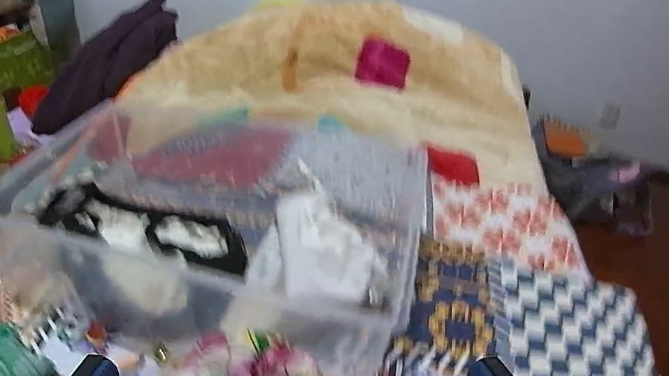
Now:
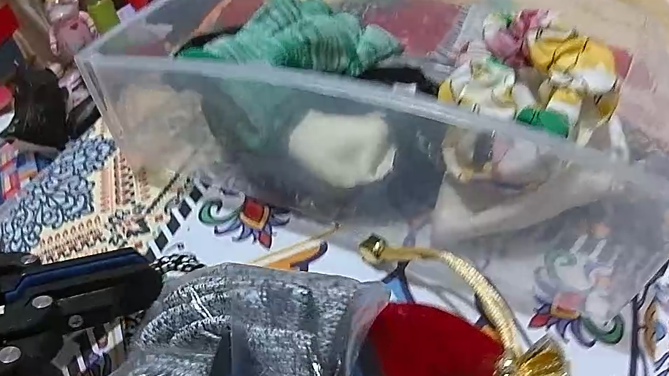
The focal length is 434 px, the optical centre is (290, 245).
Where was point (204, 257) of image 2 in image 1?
[59, 365]
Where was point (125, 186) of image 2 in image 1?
[6, 309]
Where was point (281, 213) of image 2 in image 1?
[112, 333]
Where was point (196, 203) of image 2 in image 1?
[56, 325]
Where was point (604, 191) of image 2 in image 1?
[304, 318]
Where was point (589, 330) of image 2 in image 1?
out of view
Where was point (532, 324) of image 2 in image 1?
out of view
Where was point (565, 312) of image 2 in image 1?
out of view
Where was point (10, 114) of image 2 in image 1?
out of view
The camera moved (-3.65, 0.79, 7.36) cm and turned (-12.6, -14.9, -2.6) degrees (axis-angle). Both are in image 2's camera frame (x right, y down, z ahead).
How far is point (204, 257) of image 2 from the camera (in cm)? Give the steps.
In image 1: (59, 365)
Lens distortion: too large to triangulate
Depth ≈ 18.8 cm
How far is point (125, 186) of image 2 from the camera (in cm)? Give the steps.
In image 1: (6, 309)
Lens distortion: too large to triangulate
Depth ≈ 22.8 cm
